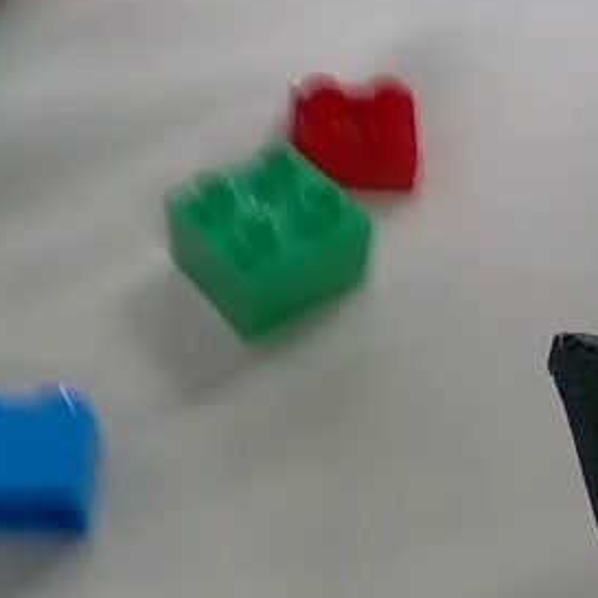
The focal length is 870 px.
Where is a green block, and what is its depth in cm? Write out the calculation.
Location: (270, 239)
Opposite edges: (190, 276), (345, 195)
Size in the image = sqrt((345 - 190)^2 + (276 - 195)^2) = 175 px
Actual size ≈ 3.8 cm
Depth = focal length * actual size / size in the image = 870 * 3.8 / 175 = 18.9 cm
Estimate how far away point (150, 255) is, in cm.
20.4
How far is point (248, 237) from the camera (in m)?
0.179
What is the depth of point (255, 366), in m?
0.179
